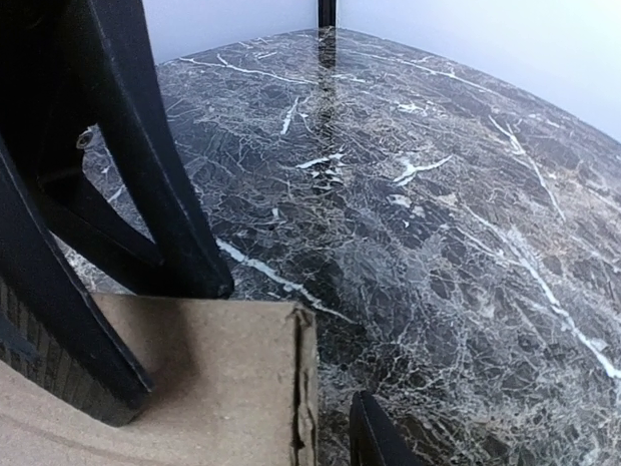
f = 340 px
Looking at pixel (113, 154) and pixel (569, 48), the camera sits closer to pixel (113, 154).
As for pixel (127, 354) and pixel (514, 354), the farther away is pixel (514, 354).
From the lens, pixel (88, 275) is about 17.6 cm away.
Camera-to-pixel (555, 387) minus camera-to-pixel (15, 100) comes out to 6.4 cm.
